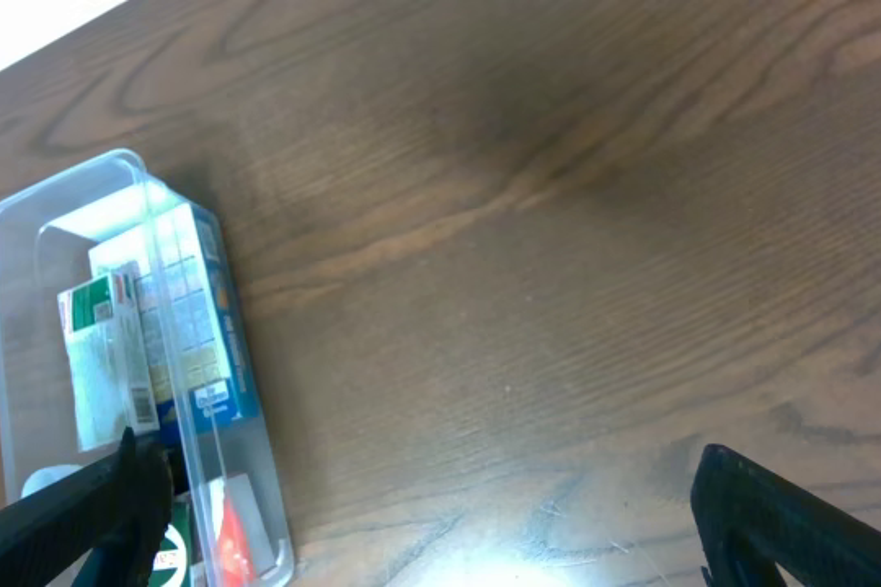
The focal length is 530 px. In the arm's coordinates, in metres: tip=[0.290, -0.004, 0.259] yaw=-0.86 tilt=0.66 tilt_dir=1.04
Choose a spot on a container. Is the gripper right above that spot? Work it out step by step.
Container: at (103, 198)
Where the gripper would land: (531, 420)
Gap right in the picture ≈ -0.294 m
Gap up in the picture ≈ 0.154 m
Picture right, in the arm's axes = (cos(yaw), sin(yaw)) = (cos(-0.86), sin(-0.86)) = (0.652, -0.758)
Picture up, in the arm's axes = (-sin(yaw), cos(yaw)) = (0.758, 0.652)
Move = gap right × picture right + gap up × picture up = -0.294 × (0.652, -0.758) + 0.154 × (0.758, 0.652) = (-0.075, 0.323) m
Goal = tip + move = (0.290, -0.004) + (-0.075, 0.323) = (0.215, 0.319) m
Distance to move = √((-0.075)² + 0.323²) = 0.332 m
Lined up (within 0.02 m)? 0.332 ≥ 0.02, so no
